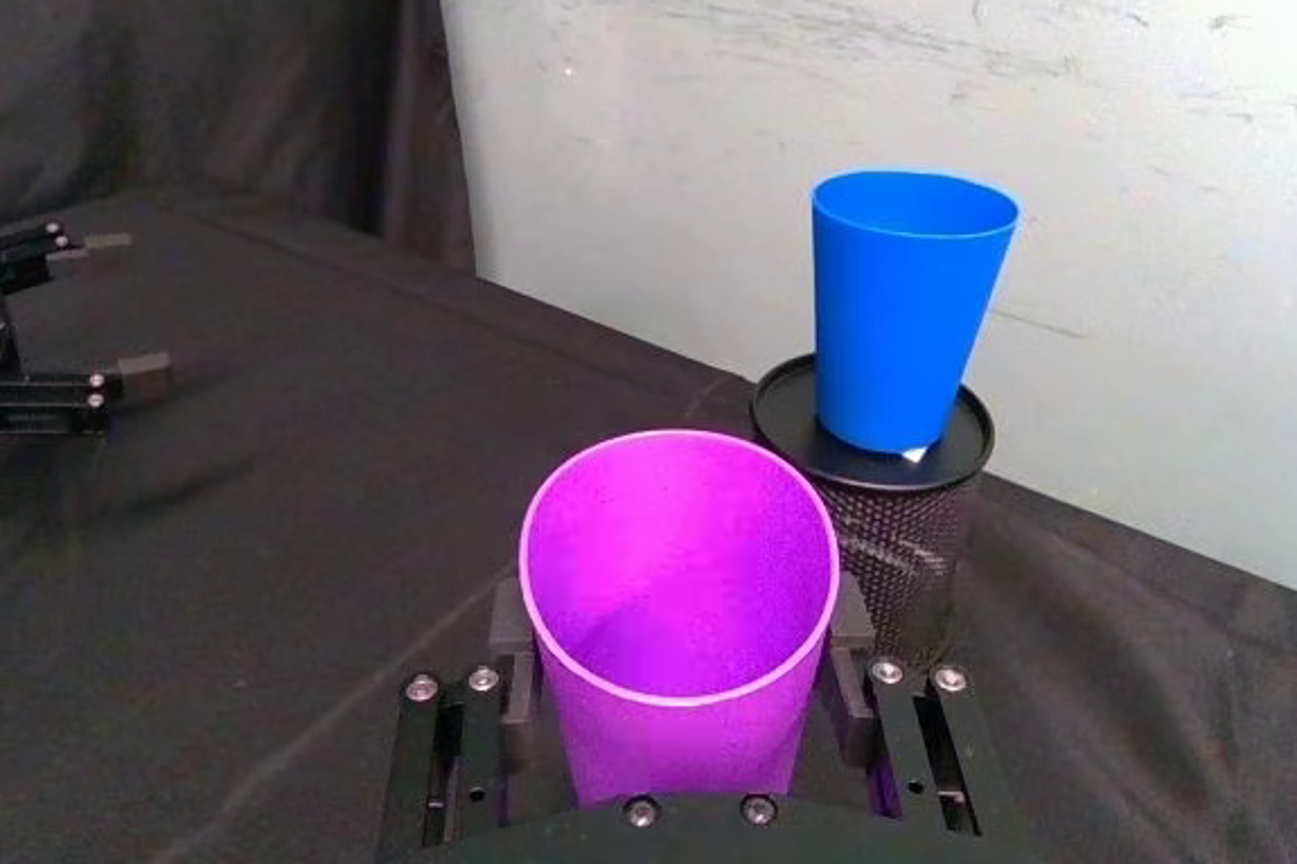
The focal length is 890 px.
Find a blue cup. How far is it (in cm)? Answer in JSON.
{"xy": [912, 244], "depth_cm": 25.3}
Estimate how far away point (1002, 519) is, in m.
0.40
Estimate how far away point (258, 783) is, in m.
0.30
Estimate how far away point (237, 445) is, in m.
0.46
